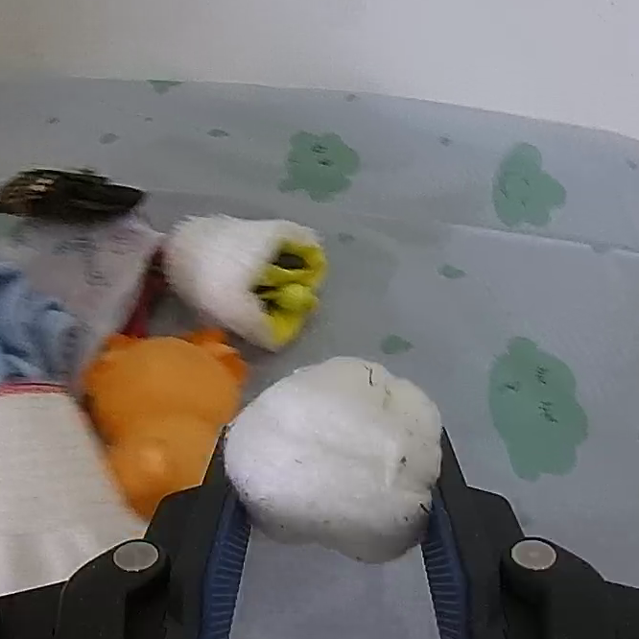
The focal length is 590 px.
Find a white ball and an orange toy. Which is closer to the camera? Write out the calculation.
White ball: at (334, 456), depth ≈ 8.9 cm
Orange toy: at (163, 400), depth ≈ 17.5 cm
Depths: 8.9 < 17.5
Closer to the camera: white ball
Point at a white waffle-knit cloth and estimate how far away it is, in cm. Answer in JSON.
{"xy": [9, 500], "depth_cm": 12.4}
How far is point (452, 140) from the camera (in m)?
0.346
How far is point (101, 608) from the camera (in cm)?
6.3
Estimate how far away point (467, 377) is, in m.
0.231
